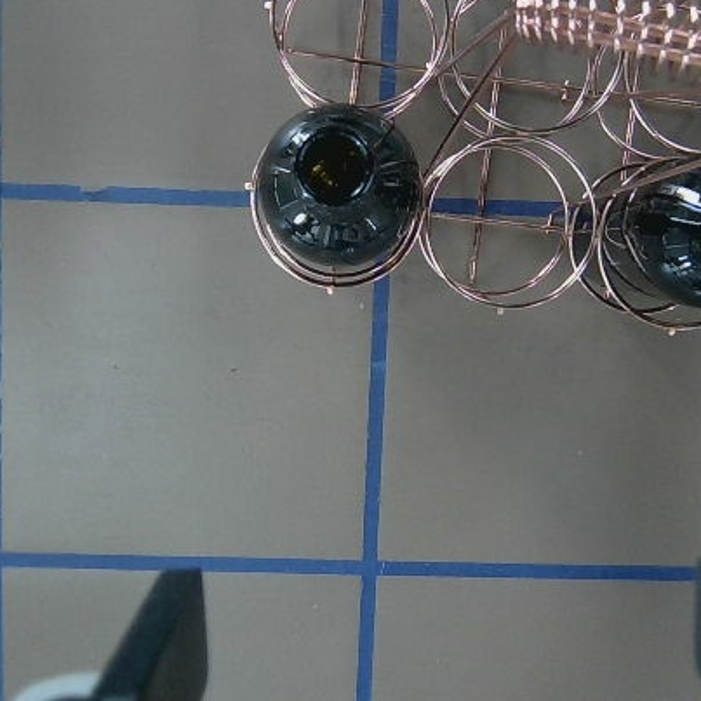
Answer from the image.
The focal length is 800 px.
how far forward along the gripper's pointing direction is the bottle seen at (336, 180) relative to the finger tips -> It's 10.3 centimeters.
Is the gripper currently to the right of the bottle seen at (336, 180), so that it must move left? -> yes
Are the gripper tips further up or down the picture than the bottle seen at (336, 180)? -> In the picture, the gripper tips appear further down.
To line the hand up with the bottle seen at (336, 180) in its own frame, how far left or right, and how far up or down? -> Go 2.8 centimeters left and 8.3 centimeters up.
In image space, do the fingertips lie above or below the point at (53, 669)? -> The fingertips appear above the point at (53, 669) in the photo.
